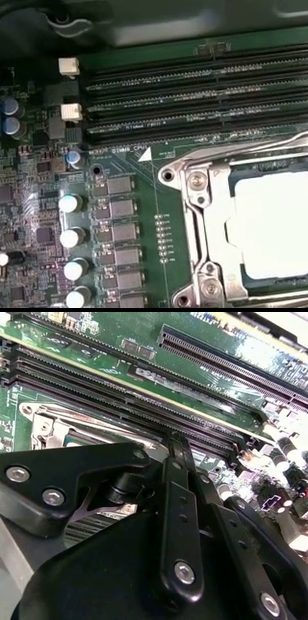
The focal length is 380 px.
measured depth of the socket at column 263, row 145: 16.8 cm
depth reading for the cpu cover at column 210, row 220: 16.2 cm
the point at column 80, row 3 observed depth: 15.4 cm
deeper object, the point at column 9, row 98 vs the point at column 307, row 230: the point at column 9, row 98
